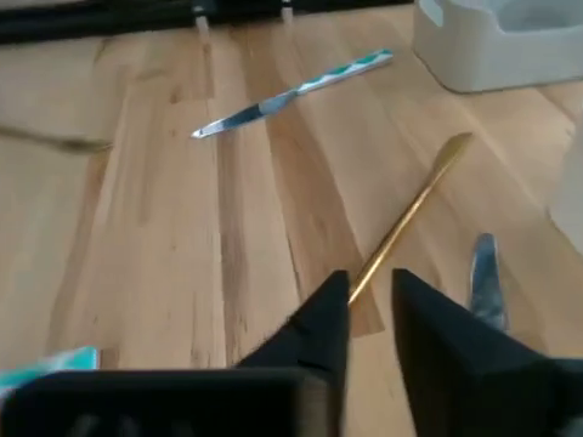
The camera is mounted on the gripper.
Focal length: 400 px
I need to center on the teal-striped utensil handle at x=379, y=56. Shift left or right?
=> right
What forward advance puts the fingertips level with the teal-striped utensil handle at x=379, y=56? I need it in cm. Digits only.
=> 37.0
